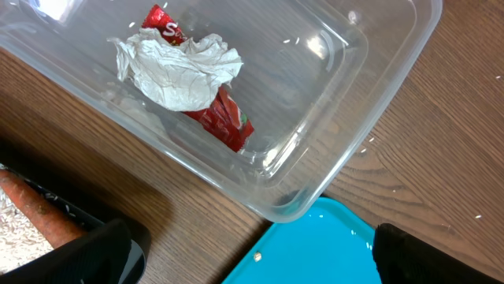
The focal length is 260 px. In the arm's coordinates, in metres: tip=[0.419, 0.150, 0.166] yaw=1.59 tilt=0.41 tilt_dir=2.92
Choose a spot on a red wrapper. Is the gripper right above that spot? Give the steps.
Red wrapper: pixel (223, 119)
Spot straight below the gripper: (235, 166)
Error right in the picture: about -0.012 m
Error up in the picture: about 0.047 m
Picture right, in the arm's axes = (cos(yaw), sin(yaw)) = (cos(1.59), sin(1.59)) = (-0.019, 1.000)
Picture up, in the arm's axes = (-sin(yaw), cos(yaw)) = (-1.000, -0.019)
Move = error right * picture right + error up * picture up = -0.012 * (-0.019, 1.000) + 0.047 * (-1.000, -0.019) = (-0.047, -0.013) m
Goal = tip + move = (0.419, 0.150) + (-0.047, -0.013) = (0.372, 0.137) m
Distance to move = sqrt((-0.047)^2 + (-0.013)^2) = 0.049 m
Lined up (within 0.02 m)? 0.049 >= 0.02, so no
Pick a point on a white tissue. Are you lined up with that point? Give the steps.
White tissue: pixel (181, 73)
Spot straight below the gripper: (235, 166)
Error right in the picture: about -0.044 m
Error up in the picture: about 0.081 m
Picture right, in the arm's axes = (cos(yaw), sin(yaw)) = (cos(1.59), sin(1.59)) = (-0.019, 1.000)
Picture up, in the arm's axes = (-sin(yaw), cos(yaw)) = (-1.000, -0.019)
Move = error right * picture right + error up * picture up = -0.044 * (-0.019, 1.000) + 0.081 * (-1.000, -0.019) = (-0.080, -0.046) m
Goal = tip + move = (0.419, 0.150) + (-0.080, -0.046) = (0.339, 0.104) m
Distance to move = sqrt((-0.080)^2 + (-0.046)^2) = 0.092 m
Lined up (within 0.02 m)? 0.092 >= 0.02, so no
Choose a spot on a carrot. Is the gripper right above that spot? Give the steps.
Carrot: pixel (51, 222)
Spot straight below the gripper: (235, 166)
Error right in the picture: about -0.166 m
Error up in the picture: about -0.047 m
Picture right, in the arm's axes = (cos(yaw), sin(yaw)) = (cos(1.59), sin(1.59)) = (-0.019, 1.000)
Picture up, in the arm's axes = (-sin(yaw), cos(yaw)) = (-1.000, -0.019)
Move = error right * picture right + error up * picture up = -0.166 * (-0.019, 1.000) + (-0.047) * (-1.000, -0.019) = (0.050, -0.165) m
Goal = tip + move = (0.419, 0.150) + (0.050, -0.165) = (0.469, -0.015) m
Distance to move = sqrt(0.050^2 + (-0.165)^2) = 0.172 m
Lined up (within 0.02 m)? 0.172 >= 0.02, so no
